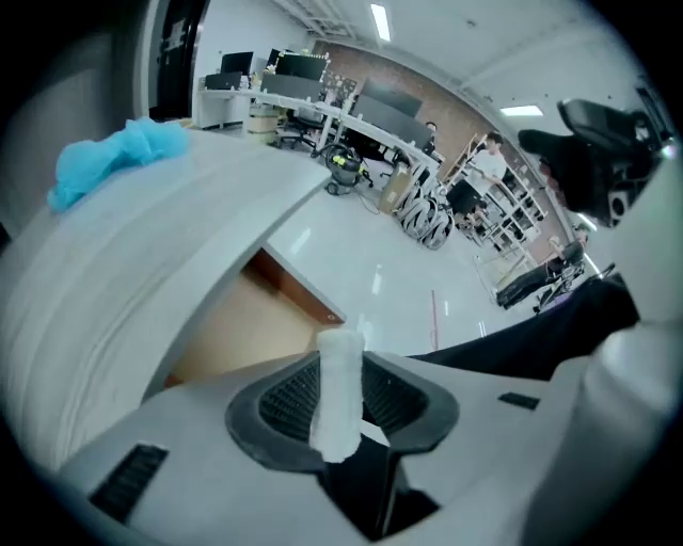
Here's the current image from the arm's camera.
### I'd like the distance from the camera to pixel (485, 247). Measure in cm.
Roughly 326.9 centimetres from the viewpoint.

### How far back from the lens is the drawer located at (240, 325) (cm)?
Depth: 19.8 centimetres.

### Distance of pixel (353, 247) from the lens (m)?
It's about 1.279 metres away.

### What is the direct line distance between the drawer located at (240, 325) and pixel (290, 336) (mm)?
About 77 millimetres, straight-line.

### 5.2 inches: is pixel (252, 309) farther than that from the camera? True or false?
True.

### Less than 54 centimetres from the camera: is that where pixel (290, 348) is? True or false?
True.

